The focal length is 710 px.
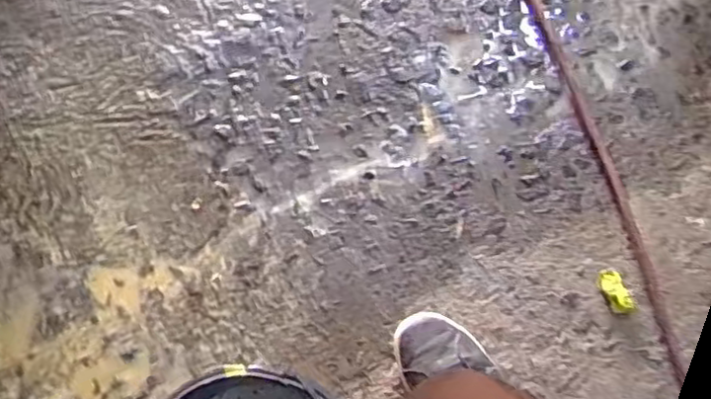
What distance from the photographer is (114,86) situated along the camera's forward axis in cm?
101.8

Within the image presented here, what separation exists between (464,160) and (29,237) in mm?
602

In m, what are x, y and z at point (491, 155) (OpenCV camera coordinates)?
(0.190, -0.062, 0.995)

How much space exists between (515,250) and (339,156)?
0.27 meters

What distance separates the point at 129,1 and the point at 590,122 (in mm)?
697

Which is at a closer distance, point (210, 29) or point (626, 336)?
point (626, 336)

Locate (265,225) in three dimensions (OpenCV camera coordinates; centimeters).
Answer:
(-12.2, 3.5, 96.0)

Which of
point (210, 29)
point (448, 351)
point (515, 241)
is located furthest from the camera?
point (210, 29)

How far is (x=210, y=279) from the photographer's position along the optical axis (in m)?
0.94

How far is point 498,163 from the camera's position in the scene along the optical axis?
99.1 cm

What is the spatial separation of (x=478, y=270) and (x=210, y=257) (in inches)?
14.02

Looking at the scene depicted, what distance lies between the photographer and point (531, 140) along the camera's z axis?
1.00 metres

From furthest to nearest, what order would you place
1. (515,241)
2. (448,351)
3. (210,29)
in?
(210,29) → (515,241) → (448,351)

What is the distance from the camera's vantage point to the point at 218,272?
0.94 m

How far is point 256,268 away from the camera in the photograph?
37.03 inches

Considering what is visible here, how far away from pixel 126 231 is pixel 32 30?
348 mm

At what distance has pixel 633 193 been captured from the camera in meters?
0.99

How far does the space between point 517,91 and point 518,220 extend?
7.71 inches

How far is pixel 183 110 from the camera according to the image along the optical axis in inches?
39.56

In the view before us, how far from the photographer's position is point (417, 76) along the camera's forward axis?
3.393 feet

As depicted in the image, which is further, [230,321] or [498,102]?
[498,102]

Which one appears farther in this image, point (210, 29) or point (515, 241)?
point (210, 29)

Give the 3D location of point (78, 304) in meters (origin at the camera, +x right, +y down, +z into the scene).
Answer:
(-0.363, 0.138, 0.929)
